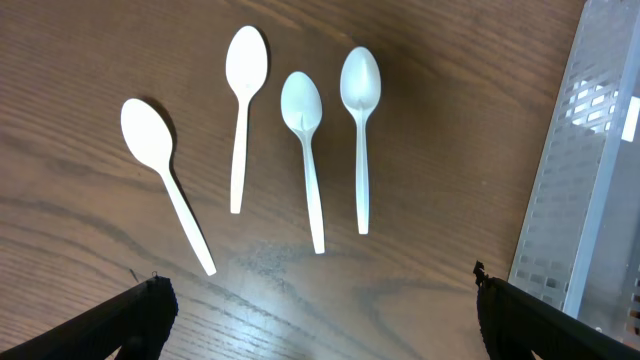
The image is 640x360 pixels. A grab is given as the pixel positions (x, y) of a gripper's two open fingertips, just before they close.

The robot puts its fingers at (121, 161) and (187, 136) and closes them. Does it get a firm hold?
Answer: Yes

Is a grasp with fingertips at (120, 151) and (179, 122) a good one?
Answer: Yes

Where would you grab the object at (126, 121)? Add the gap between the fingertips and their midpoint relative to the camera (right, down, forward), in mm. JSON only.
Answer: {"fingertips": [[119, 150], [179, 121]], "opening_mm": 59, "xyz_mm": [-156, -40, 291]}

